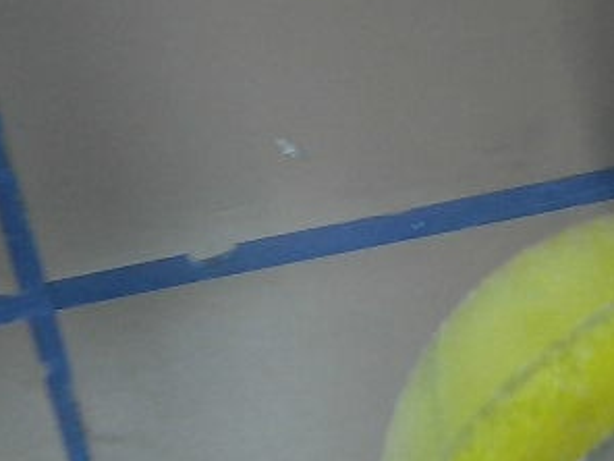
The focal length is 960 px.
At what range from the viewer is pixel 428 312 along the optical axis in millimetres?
316

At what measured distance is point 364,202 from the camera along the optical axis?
12.28 inches

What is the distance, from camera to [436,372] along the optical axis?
15.8 cm

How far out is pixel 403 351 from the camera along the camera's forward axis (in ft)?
1.05

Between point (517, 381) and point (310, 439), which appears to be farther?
point (310, 439)

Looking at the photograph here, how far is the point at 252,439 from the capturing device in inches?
13.01

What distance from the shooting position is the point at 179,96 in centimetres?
31.2

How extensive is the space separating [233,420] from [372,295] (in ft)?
0.21

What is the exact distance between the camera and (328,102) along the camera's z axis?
1.008 feet

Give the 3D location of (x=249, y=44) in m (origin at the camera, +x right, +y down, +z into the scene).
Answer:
(-0.018, -0.059, 0.306)

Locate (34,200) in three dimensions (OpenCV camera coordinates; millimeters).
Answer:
(-89, -10, 322)

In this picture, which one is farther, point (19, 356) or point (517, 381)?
point (19, 356)

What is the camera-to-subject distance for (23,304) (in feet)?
1.08

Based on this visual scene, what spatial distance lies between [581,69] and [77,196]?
0.551 feet

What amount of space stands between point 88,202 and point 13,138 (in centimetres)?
3.2

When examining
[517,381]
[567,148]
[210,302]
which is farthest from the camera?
[210,302]

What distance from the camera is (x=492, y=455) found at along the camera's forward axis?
0.406 feet

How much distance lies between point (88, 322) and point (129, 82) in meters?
0.08

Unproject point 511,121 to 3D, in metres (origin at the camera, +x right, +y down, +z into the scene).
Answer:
(0.065, -0.035, 0.302)

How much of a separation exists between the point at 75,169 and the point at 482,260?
5.36 inches

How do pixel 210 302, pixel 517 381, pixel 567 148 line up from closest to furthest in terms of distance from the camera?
1. pixel 517 381
2. pixel 567 148
3. pixel 210 302

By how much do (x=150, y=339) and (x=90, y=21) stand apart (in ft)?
0.35

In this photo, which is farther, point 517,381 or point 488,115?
point 488,115
